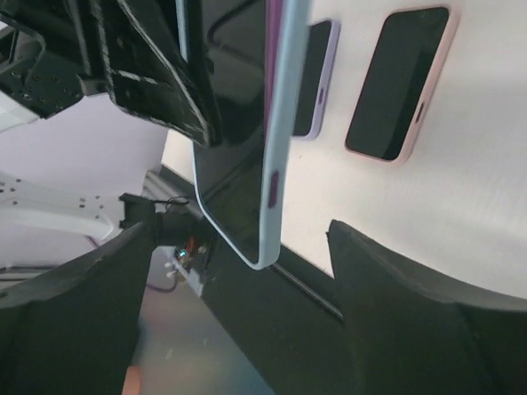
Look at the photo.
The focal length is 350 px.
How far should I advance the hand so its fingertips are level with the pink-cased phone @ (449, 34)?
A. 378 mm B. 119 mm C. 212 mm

C

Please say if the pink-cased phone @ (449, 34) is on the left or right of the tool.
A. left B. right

B

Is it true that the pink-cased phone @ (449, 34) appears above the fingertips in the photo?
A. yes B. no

A

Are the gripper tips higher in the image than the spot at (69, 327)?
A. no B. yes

B

